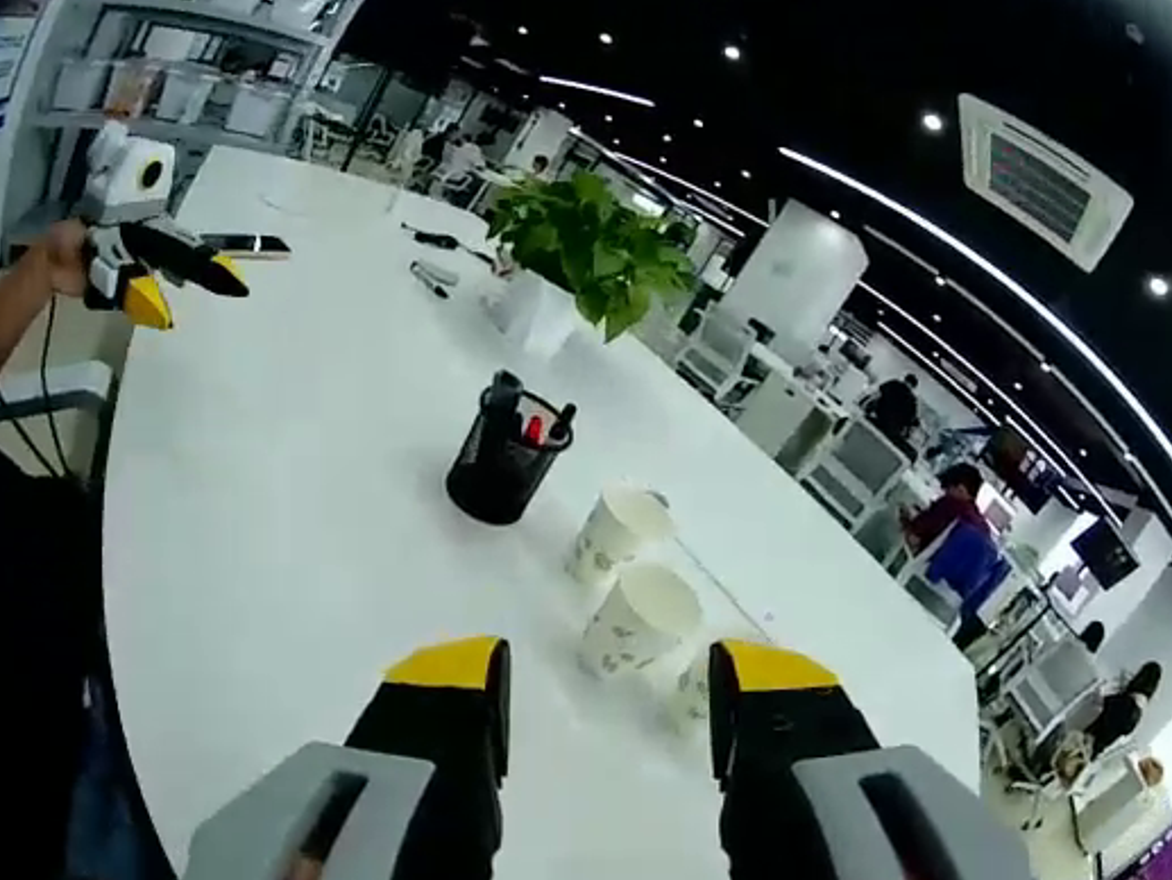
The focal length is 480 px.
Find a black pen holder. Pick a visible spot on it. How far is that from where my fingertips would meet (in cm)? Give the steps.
Where the fingertips would meet: pixel (631, 625), depth ~ 12.8 cm
Black pen holder: pixel (499, 470), depth ~ 50.9 cm
Ahead = object depth - fingertip depth = 50.9 - 12.8 = 38.1 cm
Right of the fingertips ~ -11.1 cm
Down from the fingertips ~ -1.2 cm
Straight-line distance = sqrt(ahead**2 + right**2 + down**2) = sqrt(38.1**2 + (-11.1)**2 + (-1.2)**2) = 39.7 cm
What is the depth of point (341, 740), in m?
0.234
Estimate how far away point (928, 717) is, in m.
0.627
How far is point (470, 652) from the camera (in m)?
0.095
